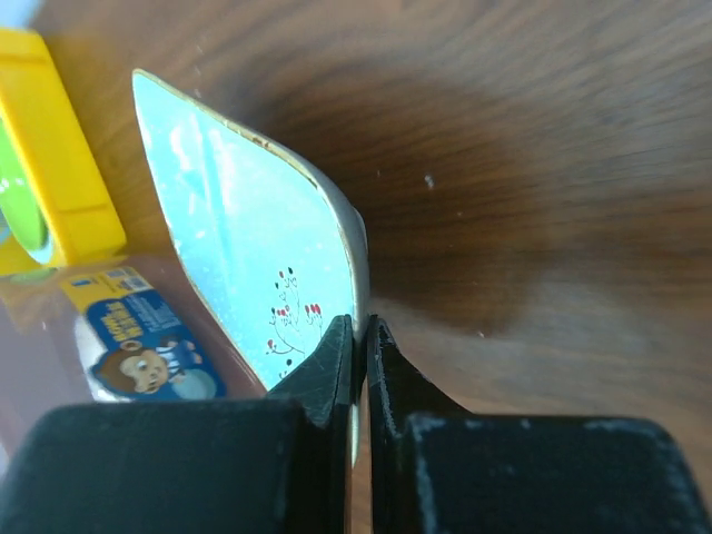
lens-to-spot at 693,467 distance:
6.3 in
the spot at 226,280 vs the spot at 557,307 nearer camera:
the spot at 557,307
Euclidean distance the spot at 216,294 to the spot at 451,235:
5.2 in
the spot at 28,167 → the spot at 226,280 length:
10.8 in
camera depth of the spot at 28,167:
14.6 in
